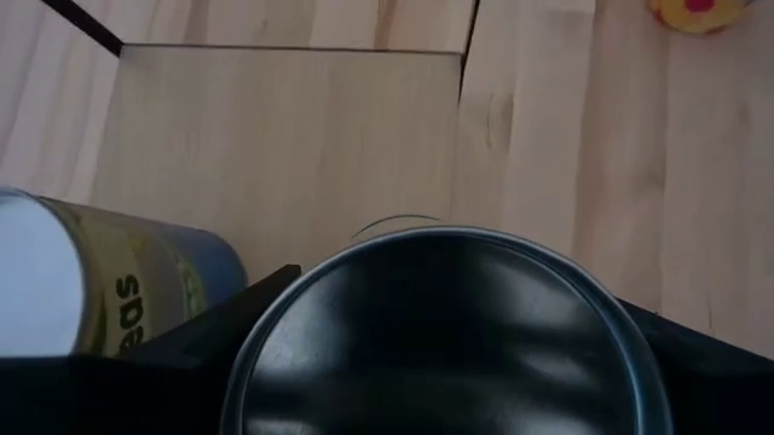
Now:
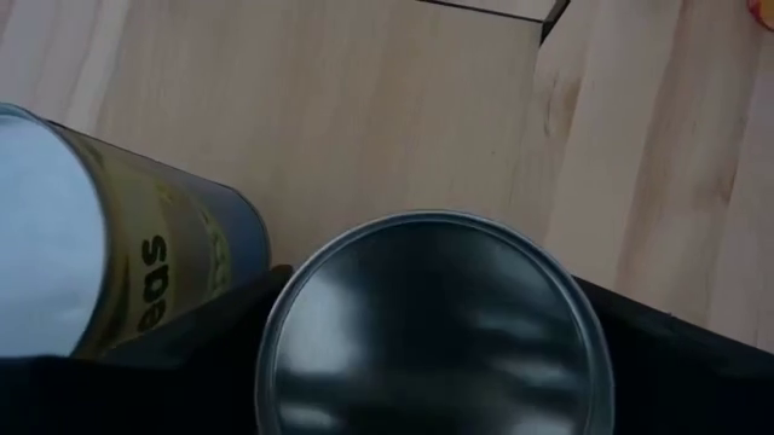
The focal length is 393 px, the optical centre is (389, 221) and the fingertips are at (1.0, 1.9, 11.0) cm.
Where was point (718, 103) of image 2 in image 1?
[640, 101]
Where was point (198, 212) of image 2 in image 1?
[169, 253]
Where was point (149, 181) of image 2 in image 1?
[123, 233]
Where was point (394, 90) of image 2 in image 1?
[342, 130]
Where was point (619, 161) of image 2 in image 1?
[558, 163]
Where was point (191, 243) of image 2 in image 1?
[163, 279]
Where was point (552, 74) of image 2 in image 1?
[486, 91]
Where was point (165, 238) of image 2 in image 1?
[136, 276]
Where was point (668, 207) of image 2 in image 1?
[609, 201]
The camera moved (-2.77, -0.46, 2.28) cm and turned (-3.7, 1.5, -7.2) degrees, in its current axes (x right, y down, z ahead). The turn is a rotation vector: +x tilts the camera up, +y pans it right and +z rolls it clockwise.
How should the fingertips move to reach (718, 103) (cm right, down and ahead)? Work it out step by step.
Match in image 1: (640, 101)
Lens distortion: small
With the camera's turn undone = (640, 101) rotated by (3.7, -1.5, 7.2) degrees = (645, 107)
Disparity in x = 645 − 718 = -73 px
Pixels from centre = 645 − 389 = 256 px
Depth = (focal length × move right − pixels from centre × move ahead) ÷ disparity = (393 × (-2.77) − 256 × 2.28) ÷ (-73) = (-1088.61 − 583.68) ÷ (-73) = -1672.29 ÷ (-73) = 22.9 cm
Right of the camera ≈ 19.5 cm
Down from the camera ≈ -7.0 cm
From the fingertips = (right, down, depth) − fingertips = (19.5, -7.0, 22.9) − (1.0, 1.9, 11.0) = (18.5, -8.9, 11.9) cm
Between the fingers? no
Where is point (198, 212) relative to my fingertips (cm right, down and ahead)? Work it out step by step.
Match in image 1: (169, 253)
Lens distortion: small
With the camera's turn undone = (169, 253) rotated by (3.7, -1.5, 7.2) degrees = (155, 199)
Disparity in x = 155 − 198 = -43 px
Pixels from centre = 155 − 389 = -234 px
Depth = (focal length × move right − pixels from centre × move ahead) ÷ disparity = (393 × (-2.77) − (-234) × 2.28) ÷ (-43) = (-1088.61 − (-533.52)) ÷ (-43) = -555.09 ÷ (-43) = 12.9 cm
Right of the camera = (x − centre x) × depth ÷ focal length = (198 − 389) × 12.9 ÷ 393 = -6.3 cm
Down from the camera = (y − centre y) × depth ÷ focal length = (212 − 221) × 12.9 ÷ 393 = -0.3 cm
From the fingertips = (right, down, depth) − fingertips = (-6.3, -0.3, 12.9) − (1.0, 1.9, 11.0) = (-7.3, -2.2, 1.9) cm
Between the fingers? no
